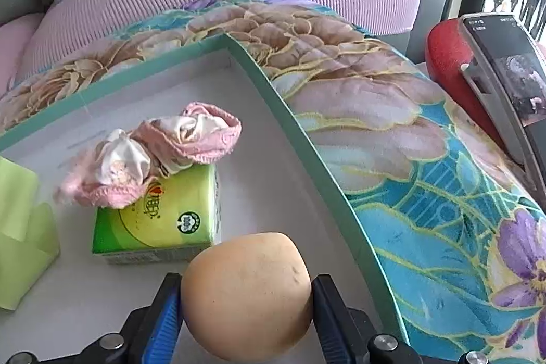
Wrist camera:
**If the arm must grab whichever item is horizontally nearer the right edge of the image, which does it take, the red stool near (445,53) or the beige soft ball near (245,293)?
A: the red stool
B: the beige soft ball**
A: the red stool

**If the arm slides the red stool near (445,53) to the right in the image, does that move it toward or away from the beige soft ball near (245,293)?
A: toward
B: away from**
B: away from

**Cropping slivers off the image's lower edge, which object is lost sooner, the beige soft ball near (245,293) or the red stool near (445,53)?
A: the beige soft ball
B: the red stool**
A: the beige soft ball

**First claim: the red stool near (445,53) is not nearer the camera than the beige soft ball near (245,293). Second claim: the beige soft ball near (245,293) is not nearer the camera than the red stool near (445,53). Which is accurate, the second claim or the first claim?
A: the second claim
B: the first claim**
B: the first claim

